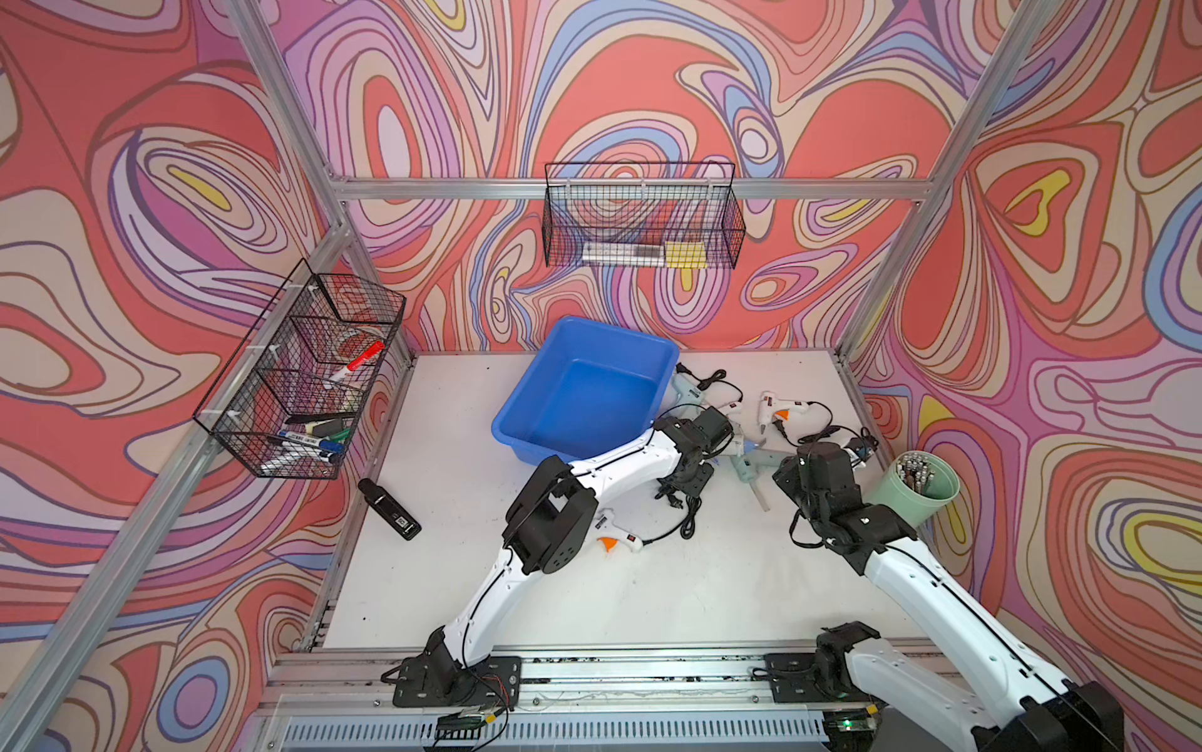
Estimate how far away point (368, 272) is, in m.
1.039
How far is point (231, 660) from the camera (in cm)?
68.3
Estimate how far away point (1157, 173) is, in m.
0.557
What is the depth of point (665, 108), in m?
0.835
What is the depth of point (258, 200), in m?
0.743
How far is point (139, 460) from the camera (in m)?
0.548
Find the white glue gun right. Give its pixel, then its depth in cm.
(803, 419), 109.0 cm
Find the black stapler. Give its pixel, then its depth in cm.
(408, 528), 89.1 cm
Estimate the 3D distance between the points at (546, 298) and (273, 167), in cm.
57.0
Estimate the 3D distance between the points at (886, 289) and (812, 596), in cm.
72.3
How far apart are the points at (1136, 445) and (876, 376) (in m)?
0.579
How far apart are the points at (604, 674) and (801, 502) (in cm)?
43.0
